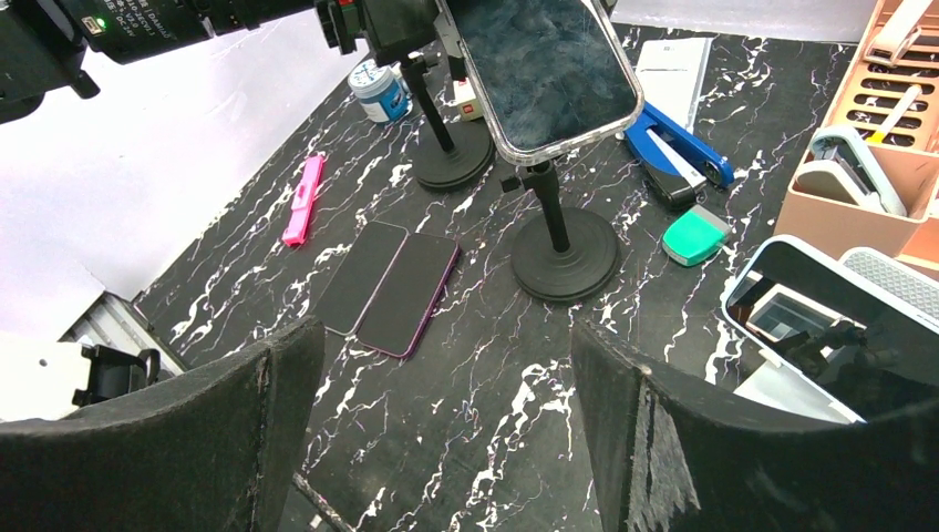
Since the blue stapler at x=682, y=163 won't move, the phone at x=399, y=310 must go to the right in the image to meet it.
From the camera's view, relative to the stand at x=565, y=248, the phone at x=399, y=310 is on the left.
